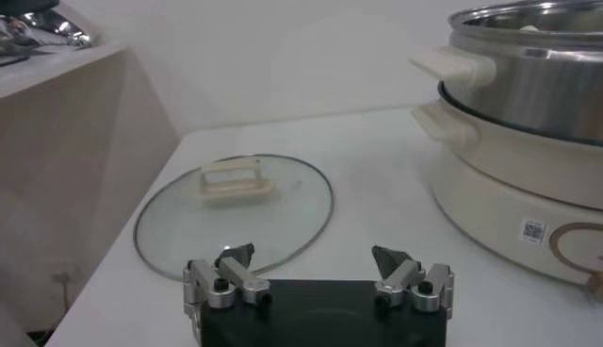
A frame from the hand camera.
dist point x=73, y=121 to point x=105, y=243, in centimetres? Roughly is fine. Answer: 38 cm
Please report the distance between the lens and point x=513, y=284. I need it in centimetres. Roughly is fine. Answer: 30 cm
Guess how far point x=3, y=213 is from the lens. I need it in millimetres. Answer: 813 mm
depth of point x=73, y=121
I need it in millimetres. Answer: 687 mm
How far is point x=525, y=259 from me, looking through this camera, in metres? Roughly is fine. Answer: 0.30 m
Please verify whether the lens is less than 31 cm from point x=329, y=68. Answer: no
